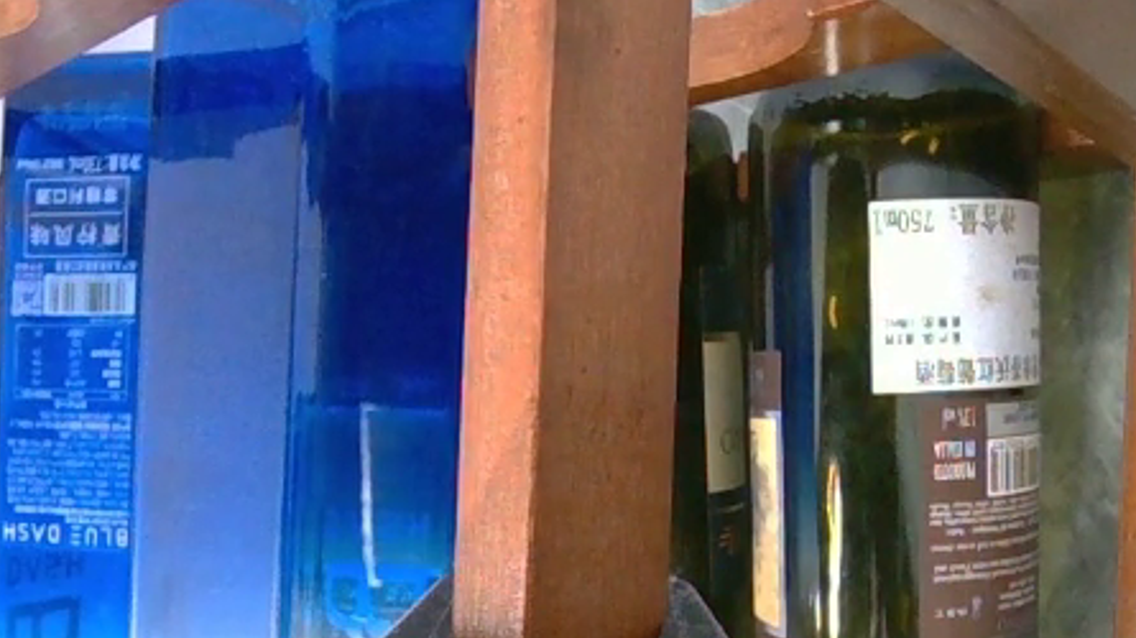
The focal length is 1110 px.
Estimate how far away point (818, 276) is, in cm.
25.7
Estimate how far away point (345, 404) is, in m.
0.238
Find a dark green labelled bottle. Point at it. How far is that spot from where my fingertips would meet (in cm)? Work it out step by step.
Where the fingertips would meet: at (564, 601), depth ≈ 14.9 cm
Dark green labelled bottle: at (899, 179), depth ≈ 25.1 cm
Ahead = object depth - fingertip depth = 25.1 - 14.9 = 10.2 cm
Right of the fingertips ≈ 7.2 cm
Down from the fingertips ≈ -8.3 cm
Straight-line distance = sqrt(ahead^2 + right^2 + down^2) = sqrt(10.2^2 + 7.2^2 + (-8.3)^2) = 15.0 cm
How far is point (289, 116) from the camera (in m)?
0.242
